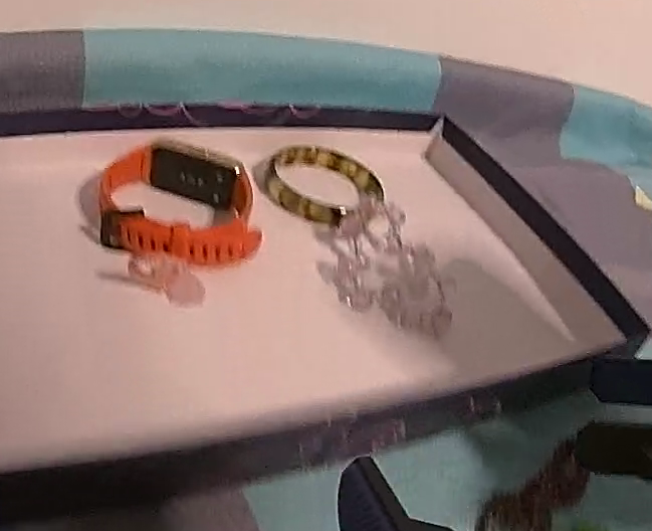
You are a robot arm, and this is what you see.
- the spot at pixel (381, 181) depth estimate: 13.6 inches
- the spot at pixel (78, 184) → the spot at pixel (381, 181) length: 6.5 inches
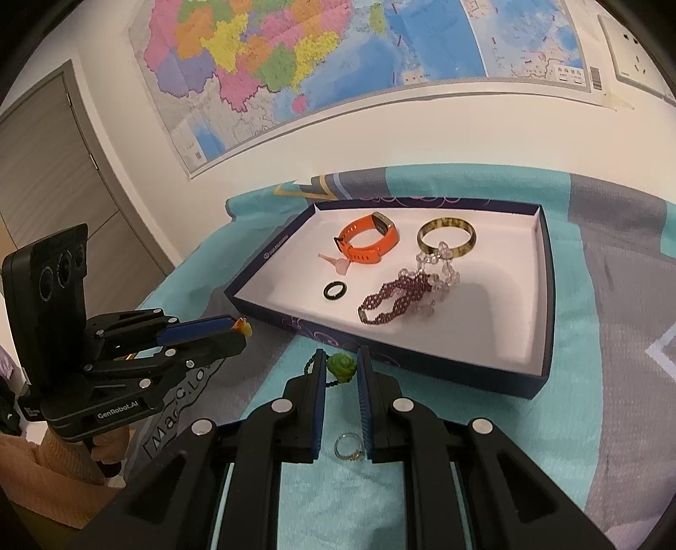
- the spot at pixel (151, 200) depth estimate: 37.5 inches
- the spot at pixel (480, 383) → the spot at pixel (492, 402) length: 0.7 inches
